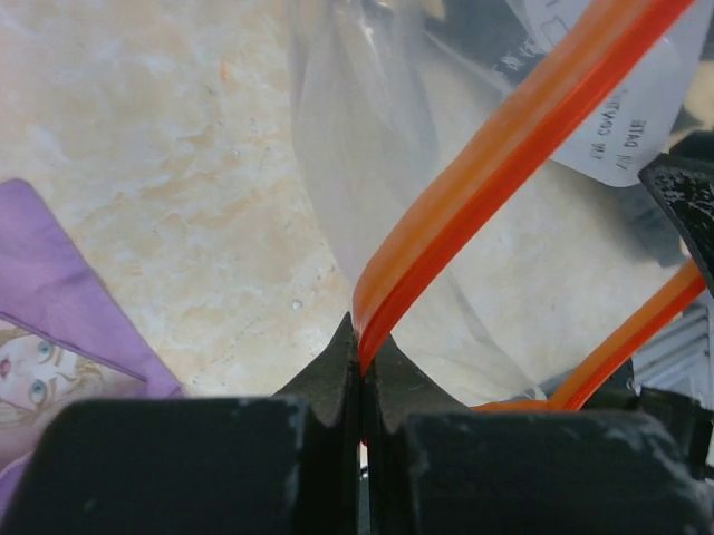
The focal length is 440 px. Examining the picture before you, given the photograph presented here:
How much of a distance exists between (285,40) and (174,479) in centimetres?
37.3

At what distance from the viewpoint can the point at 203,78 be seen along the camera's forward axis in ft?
1.04

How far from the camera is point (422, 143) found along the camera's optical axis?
40.8cm

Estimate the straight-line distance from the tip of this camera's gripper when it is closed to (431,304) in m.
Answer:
0.29

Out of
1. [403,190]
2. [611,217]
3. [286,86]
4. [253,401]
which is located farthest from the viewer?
[611,217]

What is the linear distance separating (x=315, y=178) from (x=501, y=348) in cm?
27.4

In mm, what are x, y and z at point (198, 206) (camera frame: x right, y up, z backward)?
(-121, 45, -320)

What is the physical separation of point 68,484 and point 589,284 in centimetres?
59.3

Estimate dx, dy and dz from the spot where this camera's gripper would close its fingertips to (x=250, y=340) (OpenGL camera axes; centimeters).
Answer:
(-9.0, -3.8, -19.5)

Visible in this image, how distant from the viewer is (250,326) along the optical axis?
344 mm

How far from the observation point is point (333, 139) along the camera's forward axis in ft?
1.21

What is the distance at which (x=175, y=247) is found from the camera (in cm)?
31.4

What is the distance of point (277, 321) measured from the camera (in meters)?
0.35

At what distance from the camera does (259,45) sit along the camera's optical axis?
13.17 inches

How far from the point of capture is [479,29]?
14.40 inches

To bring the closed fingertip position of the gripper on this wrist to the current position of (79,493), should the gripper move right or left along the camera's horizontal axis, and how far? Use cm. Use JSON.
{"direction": "left", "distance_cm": 2.1}

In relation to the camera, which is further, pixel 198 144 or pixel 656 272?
pixel 656 272

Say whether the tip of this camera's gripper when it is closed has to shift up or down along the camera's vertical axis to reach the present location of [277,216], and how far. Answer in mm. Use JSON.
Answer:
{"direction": "up", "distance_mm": 60}

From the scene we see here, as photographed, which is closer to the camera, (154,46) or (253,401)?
(253,401)

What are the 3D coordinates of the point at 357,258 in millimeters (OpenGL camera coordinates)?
(-5, 9, -385)

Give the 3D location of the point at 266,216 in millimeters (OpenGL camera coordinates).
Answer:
(-76, 41, -345)

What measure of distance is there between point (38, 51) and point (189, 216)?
13.3cm

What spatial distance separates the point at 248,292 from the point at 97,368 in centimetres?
11.3

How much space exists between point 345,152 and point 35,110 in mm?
218

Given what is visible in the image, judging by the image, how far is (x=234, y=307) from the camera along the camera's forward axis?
1.106 ft

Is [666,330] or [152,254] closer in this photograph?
[152,254]

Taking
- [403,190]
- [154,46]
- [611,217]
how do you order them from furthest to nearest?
[611,217], [403,190], [154,46]
